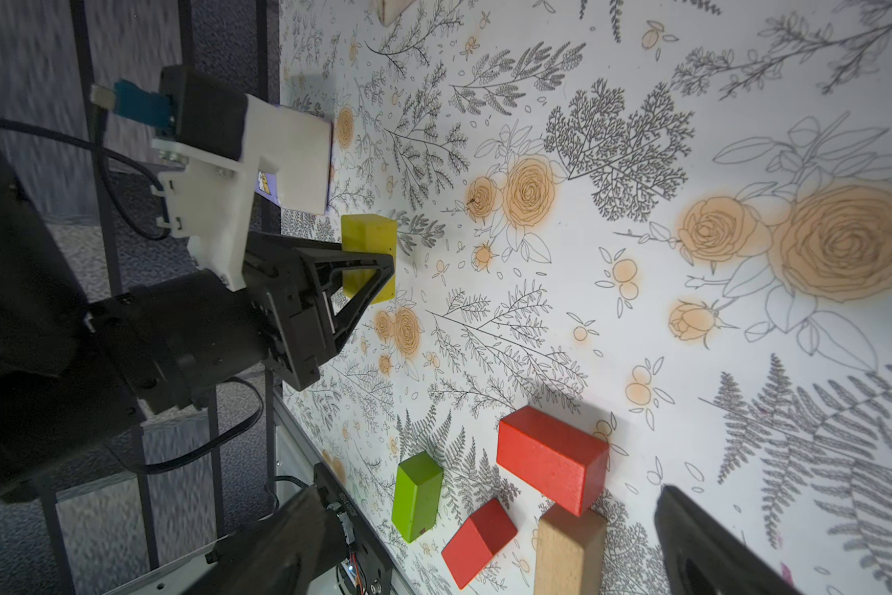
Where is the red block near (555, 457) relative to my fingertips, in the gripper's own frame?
right 0.038 m, down 0.064 m, forward 0.072 m
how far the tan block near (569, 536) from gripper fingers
approximately 0.124 m
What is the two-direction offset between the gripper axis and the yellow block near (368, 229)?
left 0.085 m, up 0.026 m
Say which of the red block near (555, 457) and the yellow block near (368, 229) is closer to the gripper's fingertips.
the red block
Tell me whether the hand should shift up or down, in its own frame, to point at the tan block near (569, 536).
down
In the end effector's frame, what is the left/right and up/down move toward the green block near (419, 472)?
left 0.058 m, down 0.165 m
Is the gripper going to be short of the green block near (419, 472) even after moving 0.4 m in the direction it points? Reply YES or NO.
NO
